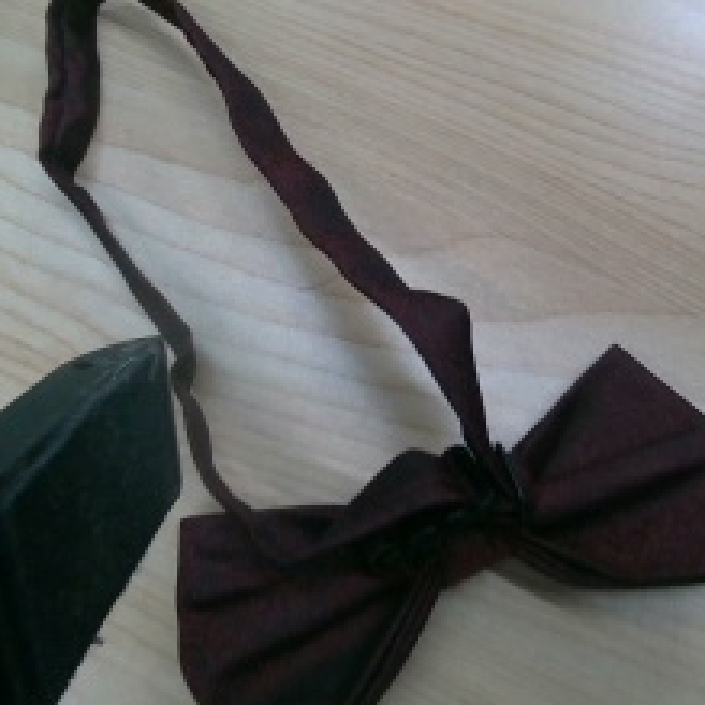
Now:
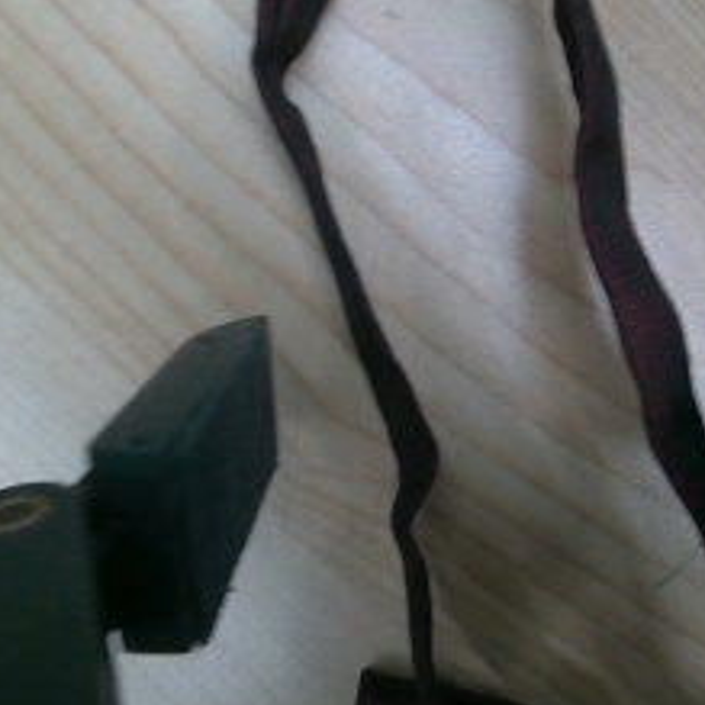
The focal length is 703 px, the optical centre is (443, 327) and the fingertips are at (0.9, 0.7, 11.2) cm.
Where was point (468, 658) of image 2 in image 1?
[263, 488]
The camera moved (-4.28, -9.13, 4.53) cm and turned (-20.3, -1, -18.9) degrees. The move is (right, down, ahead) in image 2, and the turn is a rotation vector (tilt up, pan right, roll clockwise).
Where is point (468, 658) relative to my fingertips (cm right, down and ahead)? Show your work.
Same point in image 1: (263, 488)
Lens distortion: small
With the camera's turn undone = (263, 488) rotated by (20.3, 1, 18.9) degrees = (275, 175)
Disparity in y = 175 - 658 = -483 px
Pixels from centre = 175 - 327 = -152 px
Depth = (focal length × move down - pixels from centre × move ahead) / disparity = (703 × (-9.13) - (-152) × 4.53) / (-483) = (-6418.39 - (-688.56)) / (-483) = -5729.83 / (-483) = 11.9 cm
Right of the camera = (x - centre x) × depth / focal length = (468 - 443) × 11.9 / 703 = 0.4 cm
Down from the camera = (y - centre y) × depth / focal length = (658 - 327) × 11.9 / 703 = 5.6 cm
From the fingertips = (right, down, depth) - fingertips = (0.4, 5.6, 11.9) - (0.9, 0.7, 11.2) = (-0.5, 4.9, 0.7) cm
Would closing now pinch that exact spot? no
